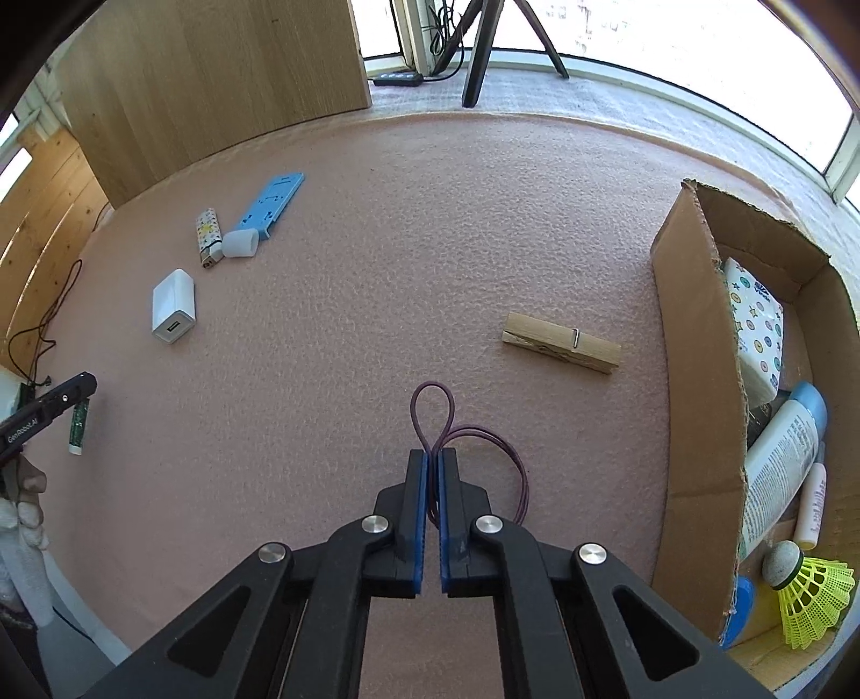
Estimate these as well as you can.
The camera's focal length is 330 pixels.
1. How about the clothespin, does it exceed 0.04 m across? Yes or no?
No
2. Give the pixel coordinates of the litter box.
I can't tell, because I don't see any litter box.
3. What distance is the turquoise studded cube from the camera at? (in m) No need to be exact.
I can't see the turquoise studded cube here.
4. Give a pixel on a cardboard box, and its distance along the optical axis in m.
(694, 387), 0.11 m
